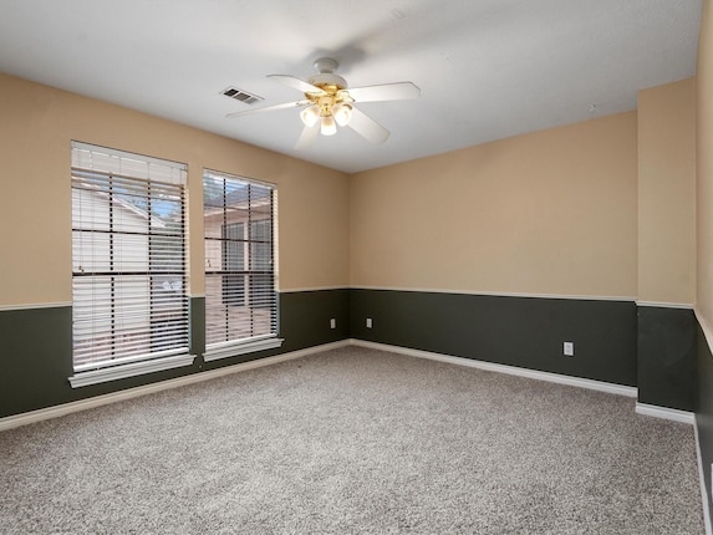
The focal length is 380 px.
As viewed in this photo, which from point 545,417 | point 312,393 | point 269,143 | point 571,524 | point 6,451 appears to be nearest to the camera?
point 571,524

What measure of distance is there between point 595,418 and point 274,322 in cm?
339

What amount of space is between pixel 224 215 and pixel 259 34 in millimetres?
2239

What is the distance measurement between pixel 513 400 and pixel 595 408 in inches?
24.2

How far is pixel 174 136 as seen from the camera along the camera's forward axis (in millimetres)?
3684

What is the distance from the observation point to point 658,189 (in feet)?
9.71

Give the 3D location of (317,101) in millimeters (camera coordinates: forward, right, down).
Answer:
(2495, -256, -1091)

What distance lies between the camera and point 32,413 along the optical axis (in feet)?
9.29

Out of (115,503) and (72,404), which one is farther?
(72,404)

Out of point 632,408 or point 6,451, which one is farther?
point 632,408

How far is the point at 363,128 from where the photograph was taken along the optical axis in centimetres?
271

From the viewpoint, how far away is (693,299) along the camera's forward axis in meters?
2.82

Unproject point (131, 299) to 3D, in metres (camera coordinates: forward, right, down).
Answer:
(3.42, -2.05, 0.29)

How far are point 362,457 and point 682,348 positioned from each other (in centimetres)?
251

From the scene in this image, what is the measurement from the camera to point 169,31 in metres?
2.25

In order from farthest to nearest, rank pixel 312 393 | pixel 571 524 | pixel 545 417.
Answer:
1. pixel 312 393
2. pixel 545 417
3. pixel 571 524

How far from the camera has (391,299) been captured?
5266mm

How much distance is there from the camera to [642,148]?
3.04 meters

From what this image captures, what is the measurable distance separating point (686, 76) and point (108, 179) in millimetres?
4659

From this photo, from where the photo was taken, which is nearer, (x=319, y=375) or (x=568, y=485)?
(x=568, y=485)

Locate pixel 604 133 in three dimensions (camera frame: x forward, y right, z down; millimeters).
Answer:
(3619, 2316, -1253)

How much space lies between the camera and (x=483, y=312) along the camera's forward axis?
4.42 meters

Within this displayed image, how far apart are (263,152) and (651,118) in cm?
373
